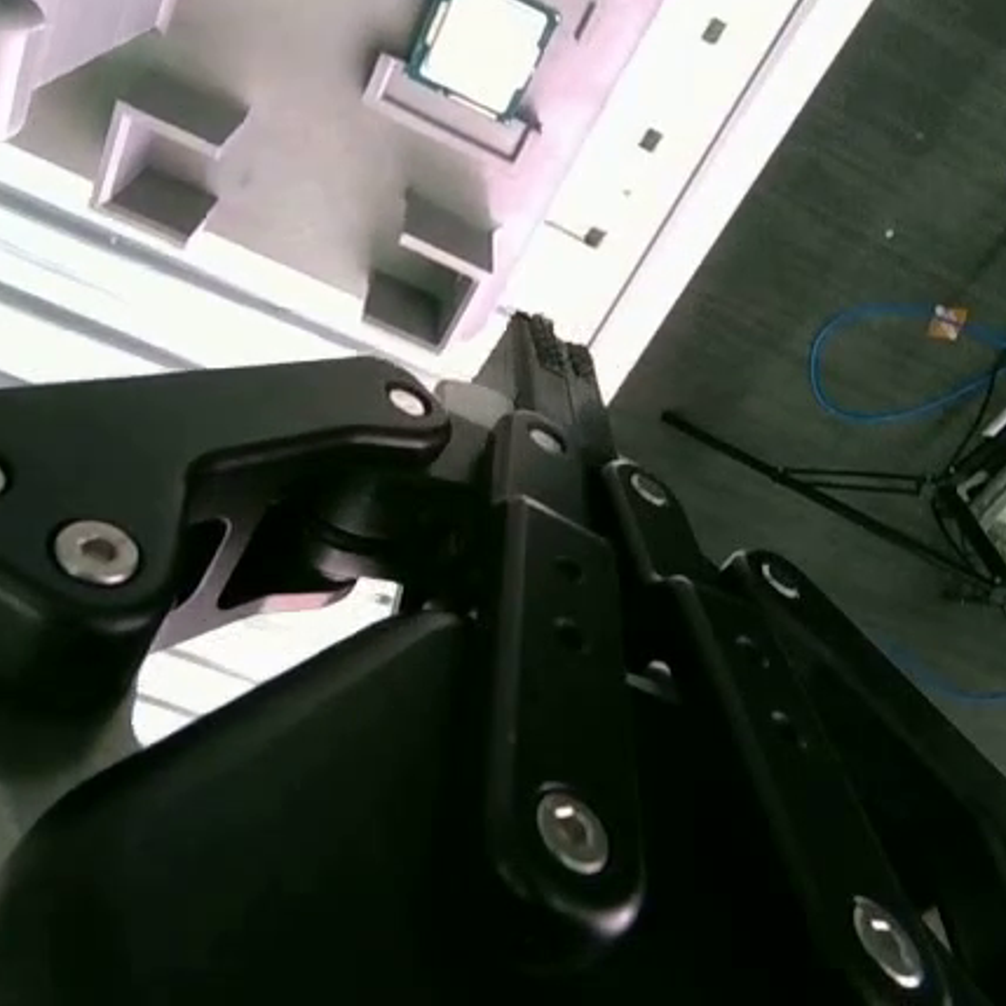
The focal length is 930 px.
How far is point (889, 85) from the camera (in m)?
1.123
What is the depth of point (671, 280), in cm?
35.3
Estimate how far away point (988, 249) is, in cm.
123.2
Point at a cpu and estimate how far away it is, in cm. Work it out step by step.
Pixel: (486, 41)
Opposite edges: (428, 18), (534, 69)
Size in the image = sqrt((534 - 428)**2 + (69 - 18)**2) = 118 px
True size ~ 3.6 cm
Distance = focal length * true size / size in the image = 930 * 3.6 / 118 = 28.4 cm
